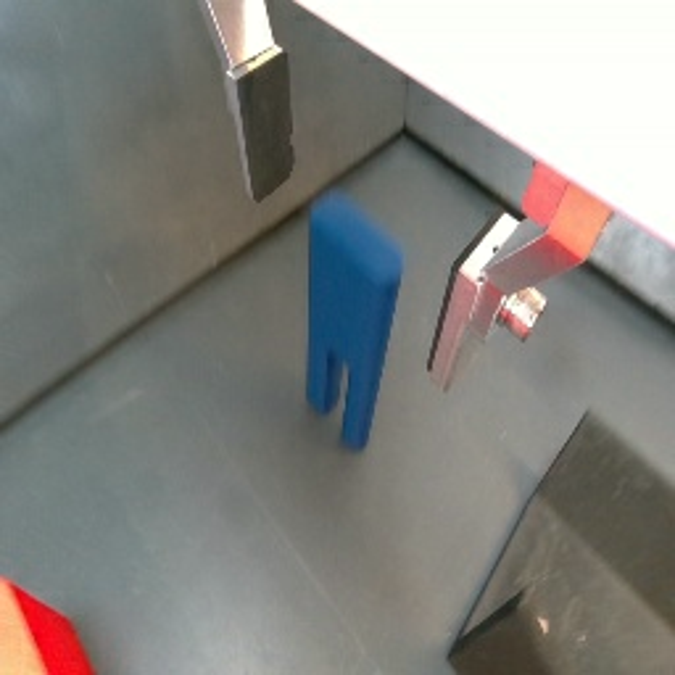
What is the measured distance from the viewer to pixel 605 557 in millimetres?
192

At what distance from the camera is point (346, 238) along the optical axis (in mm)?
150

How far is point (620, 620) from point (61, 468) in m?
0.270

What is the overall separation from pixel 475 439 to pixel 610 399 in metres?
0.090

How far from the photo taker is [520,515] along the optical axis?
0.208 meters

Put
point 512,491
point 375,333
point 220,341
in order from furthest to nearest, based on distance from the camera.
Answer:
point 220,341 > point 512,491 > point 375,333

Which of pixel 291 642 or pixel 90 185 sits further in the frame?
pixel 90 185

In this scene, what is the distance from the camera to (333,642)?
0.177 meters

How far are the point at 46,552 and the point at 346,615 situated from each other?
0.458 feet

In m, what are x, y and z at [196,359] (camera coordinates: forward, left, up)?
(0.242, 0.078, -0.010)

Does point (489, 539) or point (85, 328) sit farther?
point (85, 328)

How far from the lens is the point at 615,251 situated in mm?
281

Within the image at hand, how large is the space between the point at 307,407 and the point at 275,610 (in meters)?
0.080

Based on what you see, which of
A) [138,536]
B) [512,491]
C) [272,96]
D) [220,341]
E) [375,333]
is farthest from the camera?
[220,341]

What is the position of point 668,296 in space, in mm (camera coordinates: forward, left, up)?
(267, -222, 20)

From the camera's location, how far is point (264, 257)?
28.5 cm

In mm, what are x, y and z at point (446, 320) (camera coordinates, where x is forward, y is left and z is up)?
(125, -36, 4)

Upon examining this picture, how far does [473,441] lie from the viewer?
0.745 ft

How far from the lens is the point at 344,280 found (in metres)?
0.156

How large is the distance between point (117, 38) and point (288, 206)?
0.411 ft

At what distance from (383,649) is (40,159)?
248 mm

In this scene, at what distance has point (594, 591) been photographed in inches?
7.33

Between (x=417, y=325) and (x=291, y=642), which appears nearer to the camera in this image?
(x=291, y=642)
